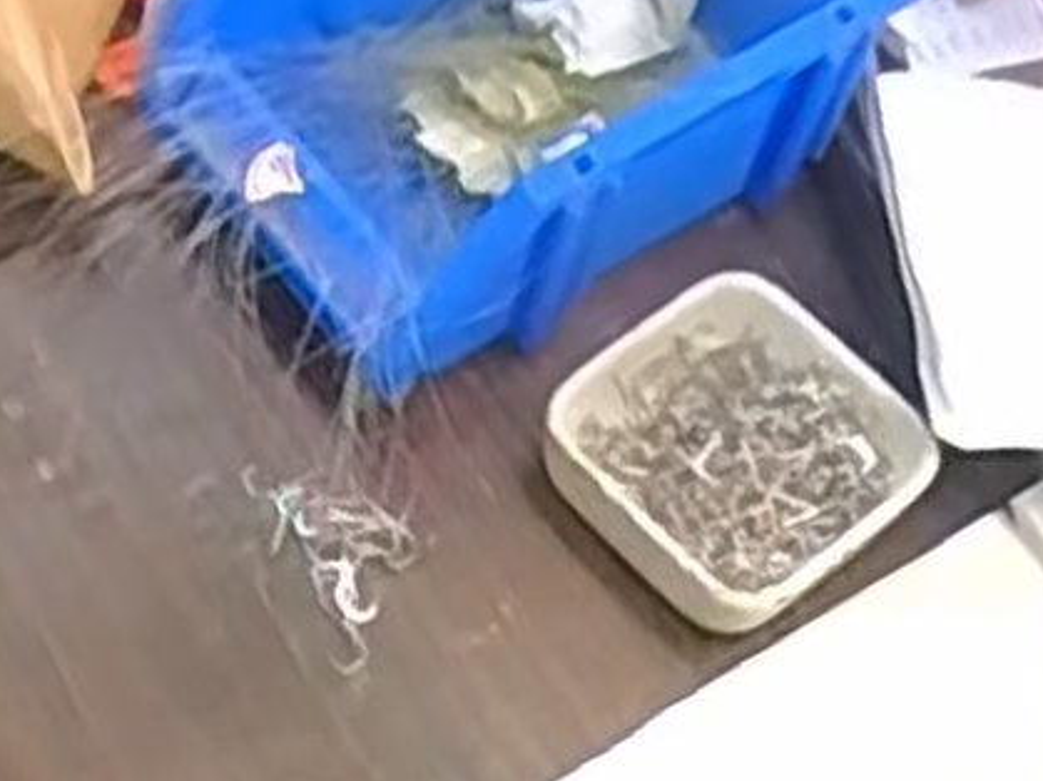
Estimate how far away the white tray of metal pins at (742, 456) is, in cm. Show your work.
Opposite edges: (607, 343), (840, 574)
Real span ≈ 8.7 cm
Span in the image = √((840 − 607)² + (574 − 343)²) = 328 px
Focal length ≈ 1930 px
Distance = focal length × real span ÷ span in the image = 1930 × 8.7 ÷ 328 = 51.2 cm
